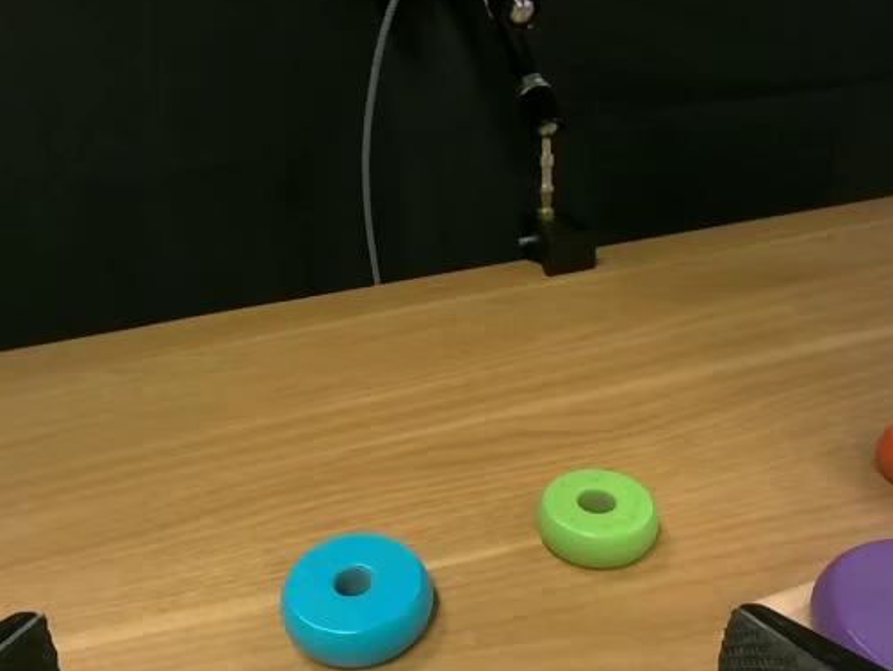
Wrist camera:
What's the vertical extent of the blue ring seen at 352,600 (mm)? about 21 millimetres
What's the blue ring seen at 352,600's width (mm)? about 60 millimetres
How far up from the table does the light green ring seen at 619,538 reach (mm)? about 20 millimetres
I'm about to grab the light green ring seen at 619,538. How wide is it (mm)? about 50 millimetres
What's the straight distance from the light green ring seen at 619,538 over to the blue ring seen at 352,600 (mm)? about 115 millimetres
